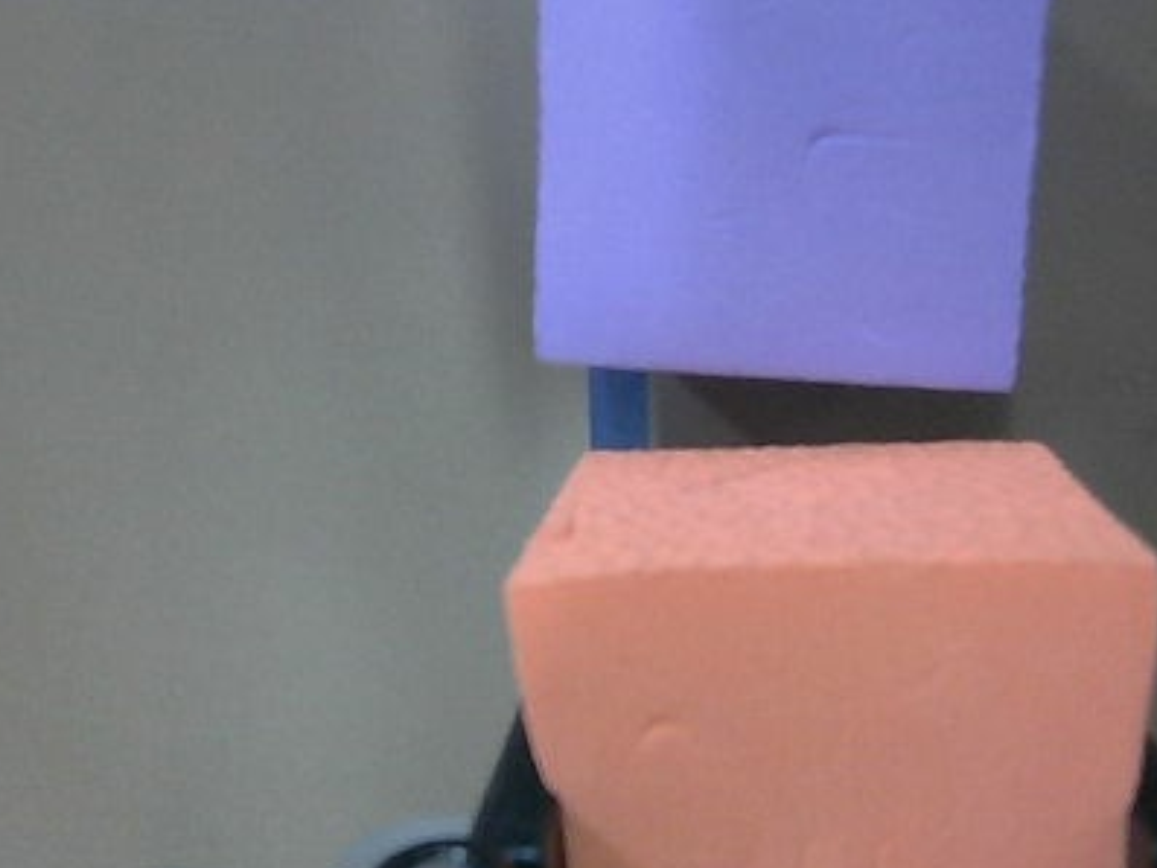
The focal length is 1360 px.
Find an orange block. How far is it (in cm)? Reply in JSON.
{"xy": [837, 680], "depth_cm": 12.0}
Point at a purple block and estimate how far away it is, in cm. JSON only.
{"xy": [794, 68], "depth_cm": 15.8}
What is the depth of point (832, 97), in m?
0.158
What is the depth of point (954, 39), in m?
0.156
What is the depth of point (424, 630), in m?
0.243
